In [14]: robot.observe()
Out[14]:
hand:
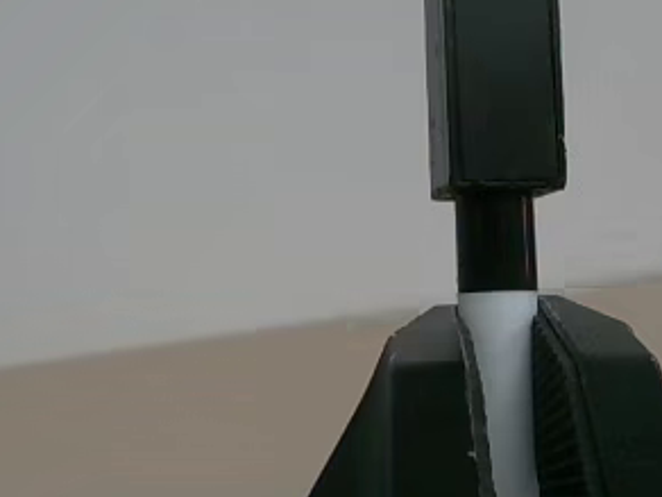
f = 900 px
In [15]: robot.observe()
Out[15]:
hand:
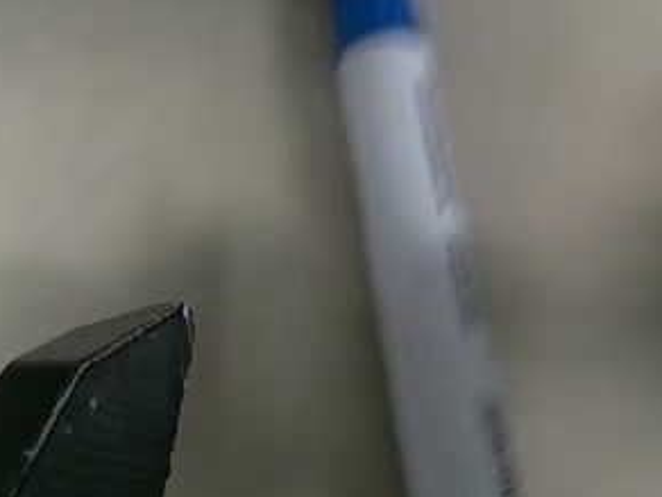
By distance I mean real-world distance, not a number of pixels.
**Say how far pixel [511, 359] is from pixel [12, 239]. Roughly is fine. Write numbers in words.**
sixty-four millimetres

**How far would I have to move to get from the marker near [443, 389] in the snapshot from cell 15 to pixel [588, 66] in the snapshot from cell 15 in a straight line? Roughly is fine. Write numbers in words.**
fifty-six millimetres

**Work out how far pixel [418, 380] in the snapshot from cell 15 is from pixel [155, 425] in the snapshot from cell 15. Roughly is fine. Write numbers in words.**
twenty-nine millimetres

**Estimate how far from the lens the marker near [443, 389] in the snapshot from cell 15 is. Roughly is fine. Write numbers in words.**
one hundred one millimetres

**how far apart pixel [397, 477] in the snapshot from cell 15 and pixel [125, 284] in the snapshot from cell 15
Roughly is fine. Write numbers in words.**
forty-one millimetres

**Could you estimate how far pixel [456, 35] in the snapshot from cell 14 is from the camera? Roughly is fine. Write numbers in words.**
ninety-six millimetres

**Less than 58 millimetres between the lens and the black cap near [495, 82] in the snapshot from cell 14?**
no

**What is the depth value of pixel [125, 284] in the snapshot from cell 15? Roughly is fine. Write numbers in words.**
one hundred twelve millimetres

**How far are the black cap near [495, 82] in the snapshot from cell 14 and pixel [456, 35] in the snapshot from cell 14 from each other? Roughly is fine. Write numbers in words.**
seven millimetres

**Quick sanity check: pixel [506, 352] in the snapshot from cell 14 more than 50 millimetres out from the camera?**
yes

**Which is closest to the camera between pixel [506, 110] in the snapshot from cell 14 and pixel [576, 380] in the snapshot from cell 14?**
pixel [576, 380] in the snapshot from cell 14

